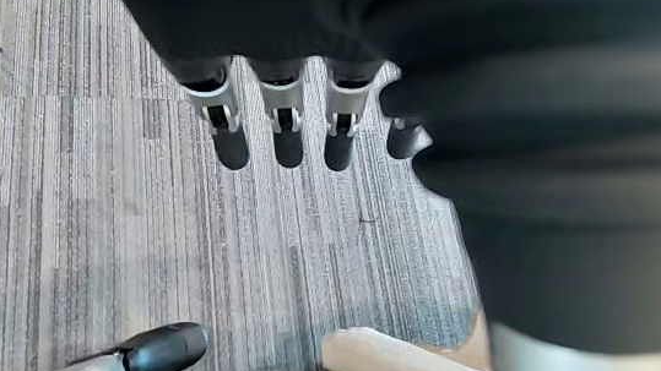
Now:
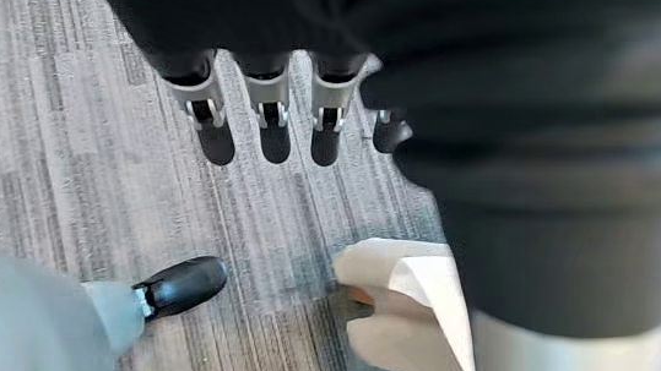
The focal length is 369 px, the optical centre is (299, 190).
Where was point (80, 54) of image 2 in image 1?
[100, 101]
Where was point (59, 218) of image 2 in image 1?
[42, 261]
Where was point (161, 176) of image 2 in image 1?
[157, 232]
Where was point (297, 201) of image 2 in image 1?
[289, 275]
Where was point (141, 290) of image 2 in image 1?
[117, 356]
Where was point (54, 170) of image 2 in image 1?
[48, 211]
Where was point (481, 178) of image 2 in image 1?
on the gripper
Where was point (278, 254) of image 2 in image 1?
[263, 327]
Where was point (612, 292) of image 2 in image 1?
on the gripper
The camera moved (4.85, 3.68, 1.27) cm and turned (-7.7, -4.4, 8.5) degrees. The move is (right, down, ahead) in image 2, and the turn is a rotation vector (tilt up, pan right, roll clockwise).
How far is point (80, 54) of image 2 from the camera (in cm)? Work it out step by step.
Match in image 1: (100, 101)
Lens distortion: small
With the camera's turn undone = (100, 101) rotated by (7.7, 4.4, -8.5) degrees = (114, 80)
Disparity in x = 114 − 80 = 34 px
Pixels from centre = 114 − 299 = -185 px
Depth = (focal length × move right − pixels from centre × move ahead) / disparity = (369 × 4.85 − (-185) × 1.27) / 34 = (1789.65 − (-234.95)) / 34 = 2024.6 / 34 = 59.5 cm
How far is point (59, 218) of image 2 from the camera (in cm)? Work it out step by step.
Match in image 1: (42, 261)
Lens distortion: small
With the camera's turn undone = (42, 261) rotated by (7.7, 4.4, -8.5) degrees = (96, 241)
Disparity in x = 96 − 59 = 37 px
Pixels from centre = 96 − 299 = -203 px
Depth = (focal length × move right − pixels from centre × move ahead) / disparity = (369 × 4.85 − (-203) × 1.27) / 37 = (1789.65 − (-257.81)) / 37 = 2047.46 / 37 = 55.3 cm
